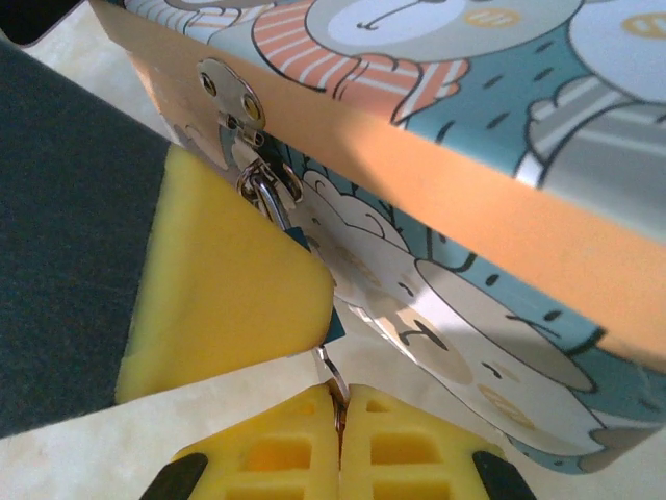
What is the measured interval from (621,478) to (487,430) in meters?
0.031

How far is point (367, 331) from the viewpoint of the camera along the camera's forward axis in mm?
133

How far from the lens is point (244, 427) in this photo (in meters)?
0.072

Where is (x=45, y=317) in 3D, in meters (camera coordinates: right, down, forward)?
(-0.035, 0.008, 0.049)

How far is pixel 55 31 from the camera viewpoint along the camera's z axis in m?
0.340

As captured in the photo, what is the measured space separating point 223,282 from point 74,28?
38.6 cm

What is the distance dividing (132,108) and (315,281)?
22.3 centimetres

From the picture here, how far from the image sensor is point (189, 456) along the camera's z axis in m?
0.063

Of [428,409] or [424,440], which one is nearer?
[424,440]

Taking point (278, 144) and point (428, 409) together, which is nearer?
point (278, 144)

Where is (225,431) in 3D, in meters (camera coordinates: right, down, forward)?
(-0.019, 0.031, 0.071)

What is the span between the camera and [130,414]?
139 mm

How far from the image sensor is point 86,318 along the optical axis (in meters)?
0.050

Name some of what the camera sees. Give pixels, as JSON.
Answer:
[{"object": "key", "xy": [333, 377]}]

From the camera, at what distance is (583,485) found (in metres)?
0.099

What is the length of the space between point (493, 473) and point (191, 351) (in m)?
0.046

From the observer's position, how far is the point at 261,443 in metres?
0.071

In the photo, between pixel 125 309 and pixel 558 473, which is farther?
pixel 558 473
